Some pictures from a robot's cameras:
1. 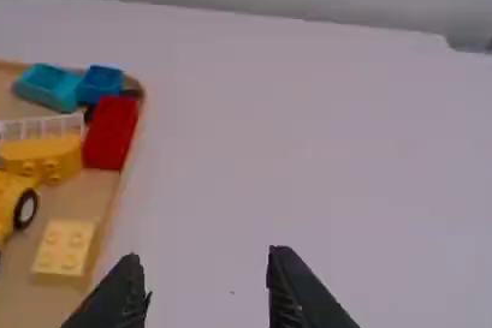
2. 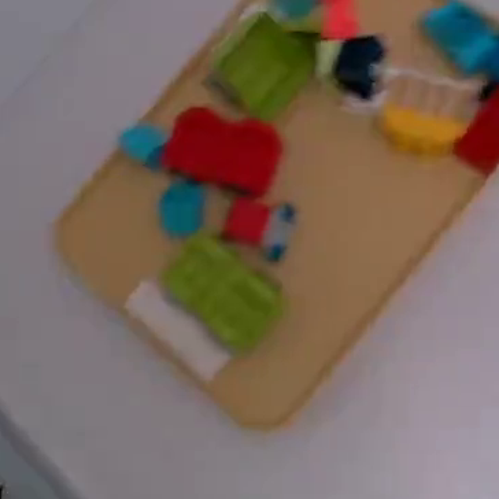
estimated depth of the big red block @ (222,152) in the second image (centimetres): 43.3
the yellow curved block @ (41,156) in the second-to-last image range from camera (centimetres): 34.8
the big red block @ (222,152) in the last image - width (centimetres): 5.4
